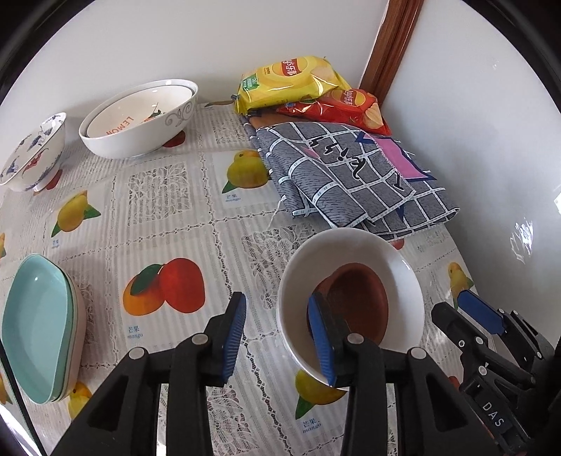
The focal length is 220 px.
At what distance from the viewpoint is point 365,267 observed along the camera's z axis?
15.6 cm

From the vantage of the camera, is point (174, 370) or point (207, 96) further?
point (207, 96)

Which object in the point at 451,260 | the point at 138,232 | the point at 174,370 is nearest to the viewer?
the point at 174,370

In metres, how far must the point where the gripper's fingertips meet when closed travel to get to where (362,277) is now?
0.072

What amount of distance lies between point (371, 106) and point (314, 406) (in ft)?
1.410

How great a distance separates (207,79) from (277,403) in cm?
51.4

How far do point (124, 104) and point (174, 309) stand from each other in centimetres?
36.4

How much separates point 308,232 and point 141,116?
0.353 metres

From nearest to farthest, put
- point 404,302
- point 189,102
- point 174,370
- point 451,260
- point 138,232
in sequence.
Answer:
point 174,370 → point 404,302 → point 138,232 → point 189,102 → point 451,260

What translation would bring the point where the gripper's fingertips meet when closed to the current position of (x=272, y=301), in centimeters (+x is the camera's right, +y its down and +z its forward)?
(-0.4, 1.6, 5.8)

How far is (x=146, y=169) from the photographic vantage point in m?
0.230

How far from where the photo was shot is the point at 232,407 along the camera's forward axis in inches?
5.39

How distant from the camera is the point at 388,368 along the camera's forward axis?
6.4 centimetres

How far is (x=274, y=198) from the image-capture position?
0.808 feet

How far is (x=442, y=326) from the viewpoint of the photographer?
115 millimetres

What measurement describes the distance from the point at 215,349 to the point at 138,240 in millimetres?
175

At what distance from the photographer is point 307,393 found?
0.152 metres

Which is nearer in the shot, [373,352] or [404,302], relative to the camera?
[373,352]

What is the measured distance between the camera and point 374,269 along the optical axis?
175 mm

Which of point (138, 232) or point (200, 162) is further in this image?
point (200, 162)

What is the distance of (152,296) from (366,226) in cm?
22.4

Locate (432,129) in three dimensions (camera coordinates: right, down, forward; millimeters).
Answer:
(352, -261, 342)

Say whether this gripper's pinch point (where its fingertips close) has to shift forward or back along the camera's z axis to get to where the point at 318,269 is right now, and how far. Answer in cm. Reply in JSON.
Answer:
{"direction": "forward", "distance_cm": 3.6}

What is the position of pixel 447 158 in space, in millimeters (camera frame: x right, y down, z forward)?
(374, -188, 335)

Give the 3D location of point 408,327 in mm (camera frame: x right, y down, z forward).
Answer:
(107, 68, 143)

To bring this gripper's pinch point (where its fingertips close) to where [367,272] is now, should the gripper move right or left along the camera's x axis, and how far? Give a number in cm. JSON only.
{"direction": "right", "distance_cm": 7.0}

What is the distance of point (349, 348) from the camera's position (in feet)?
0.236
